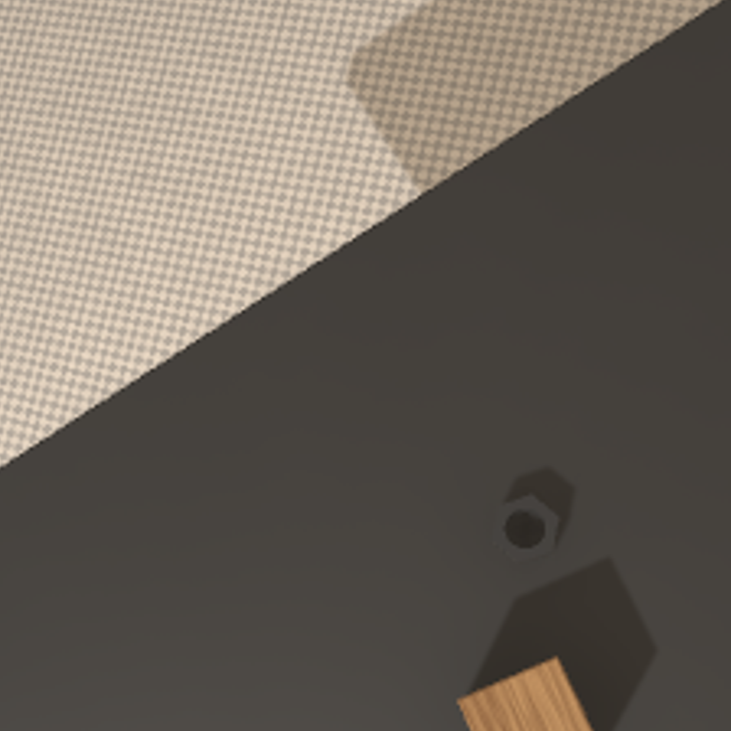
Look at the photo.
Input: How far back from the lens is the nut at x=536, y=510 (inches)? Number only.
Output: 17
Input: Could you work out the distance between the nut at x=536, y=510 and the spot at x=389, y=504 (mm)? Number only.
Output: 67
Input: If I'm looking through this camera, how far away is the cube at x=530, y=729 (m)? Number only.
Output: 0.38
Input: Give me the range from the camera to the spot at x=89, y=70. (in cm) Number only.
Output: 161
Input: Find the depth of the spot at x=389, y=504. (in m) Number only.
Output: 0.46
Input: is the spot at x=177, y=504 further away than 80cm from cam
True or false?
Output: False.
